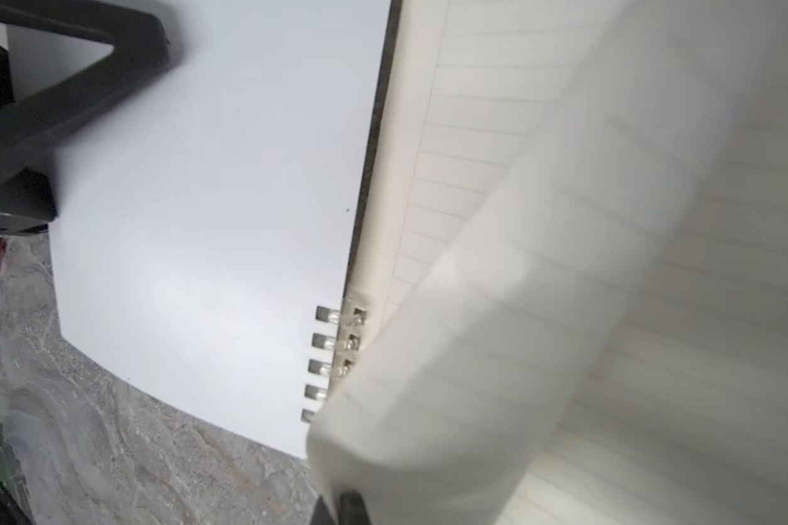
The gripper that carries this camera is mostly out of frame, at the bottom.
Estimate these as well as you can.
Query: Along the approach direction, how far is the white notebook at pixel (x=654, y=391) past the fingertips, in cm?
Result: 2.5 cm
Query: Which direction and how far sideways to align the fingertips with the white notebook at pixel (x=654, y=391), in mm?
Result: 81 mm right
